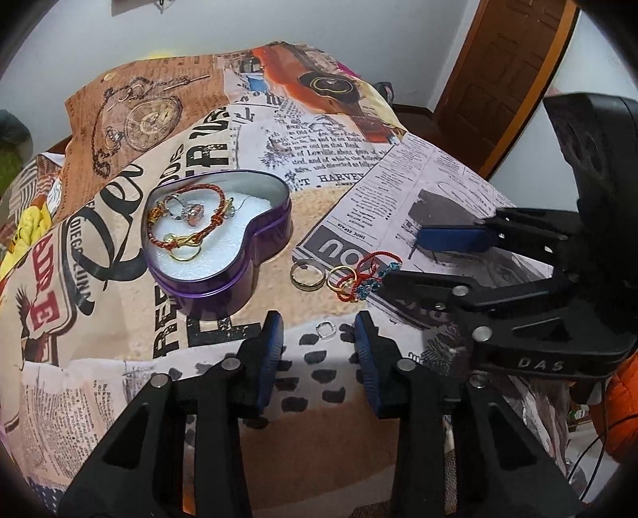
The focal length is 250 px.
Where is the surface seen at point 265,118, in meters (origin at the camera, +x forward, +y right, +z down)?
(0.301, -0.076, -0.195)

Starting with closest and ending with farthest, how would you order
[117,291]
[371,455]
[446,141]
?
[371,455], [117,291], [446,141]

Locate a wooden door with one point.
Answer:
(507, 68)

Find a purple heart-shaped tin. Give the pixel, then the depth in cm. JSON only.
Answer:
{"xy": [223, 275], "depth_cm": 10.6}

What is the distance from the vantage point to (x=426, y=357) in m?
0.117

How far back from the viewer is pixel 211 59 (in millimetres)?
476

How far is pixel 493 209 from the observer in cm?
22.4

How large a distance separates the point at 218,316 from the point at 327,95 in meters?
0.564

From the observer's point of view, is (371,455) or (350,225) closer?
(371,455)

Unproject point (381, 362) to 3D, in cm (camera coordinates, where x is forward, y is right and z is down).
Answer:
(8.2, 2.3, 3.9)

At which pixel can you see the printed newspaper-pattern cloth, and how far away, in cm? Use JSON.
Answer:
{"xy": [359, 159], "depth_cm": 23.7}

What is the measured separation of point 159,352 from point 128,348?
1.02 inches

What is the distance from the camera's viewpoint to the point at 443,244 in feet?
0.495

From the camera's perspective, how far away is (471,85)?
1.244 meters

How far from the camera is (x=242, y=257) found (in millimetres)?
114

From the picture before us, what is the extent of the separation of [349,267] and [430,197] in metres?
0.122

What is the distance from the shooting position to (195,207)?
0.139 metres

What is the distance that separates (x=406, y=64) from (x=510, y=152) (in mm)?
1091

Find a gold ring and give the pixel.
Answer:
[305, 273]

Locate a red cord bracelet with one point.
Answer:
(188, 235)

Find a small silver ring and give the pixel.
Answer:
(326, 331)

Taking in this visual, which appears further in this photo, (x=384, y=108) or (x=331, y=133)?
(x=384, y=108)

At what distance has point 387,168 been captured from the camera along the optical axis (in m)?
0.235
